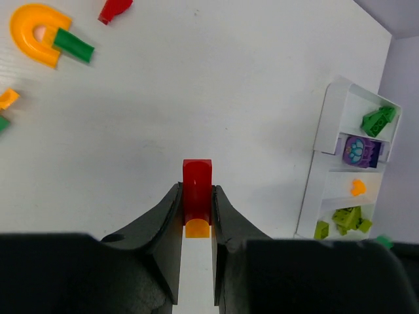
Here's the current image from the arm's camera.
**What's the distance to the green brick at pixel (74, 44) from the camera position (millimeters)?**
Approx. 224 mm.

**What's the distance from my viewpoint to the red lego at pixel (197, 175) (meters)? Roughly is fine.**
Approx. 0.13 m.

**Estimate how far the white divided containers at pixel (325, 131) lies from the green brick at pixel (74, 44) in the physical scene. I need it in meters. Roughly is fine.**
Approx. 0.43 m.

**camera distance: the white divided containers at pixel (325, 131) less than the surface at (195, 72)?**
No.

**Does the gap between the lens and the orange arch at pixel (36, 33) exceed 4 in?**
Yes.

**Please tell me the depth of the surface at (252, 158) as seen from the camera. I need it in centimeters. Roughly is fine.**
Approx. 41 cm.

